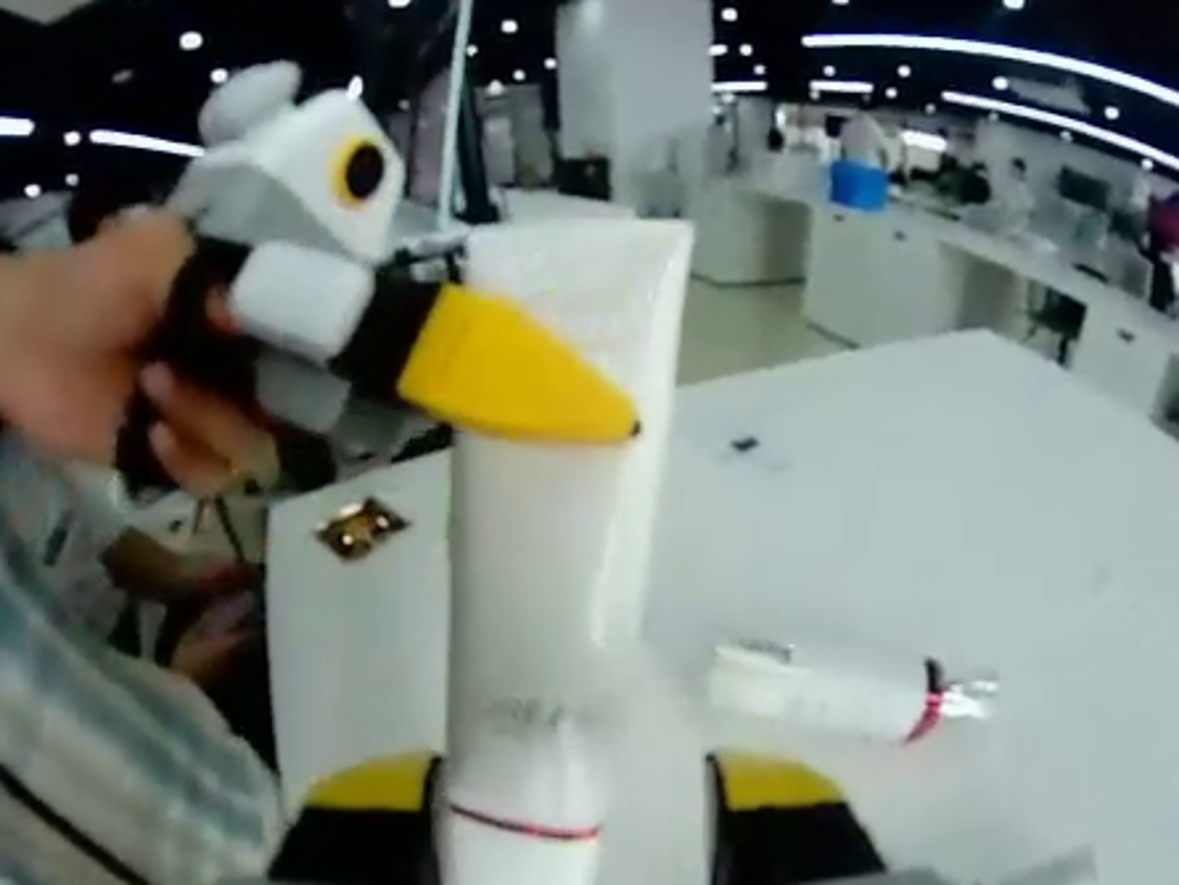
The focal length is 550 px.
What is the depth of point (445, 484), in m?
0.450
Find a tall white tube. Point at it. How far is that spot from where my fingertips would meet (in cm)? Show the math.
Where the fingertips would meet: pixel (623, 737), depth: about 12.8 cm
Tall white tube: pixel (553, 524), depth: about 11.6 cm
Forward = object depth - fingertip depth = 11.6 - 12.8 = -1.2 cm
Right of the fingertips: about -1.6 cm
Down from the fingertips: about -5.3 cm
Straight-line distance = sqrt(forward^2 + right^2 + down^2) = sqrt((-1.2)^2 + (-1.6)^2 + (-5.3)^2) = 5.7 cm
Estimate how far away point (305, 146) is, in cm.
13.0
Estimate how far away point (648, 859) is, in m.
0.210
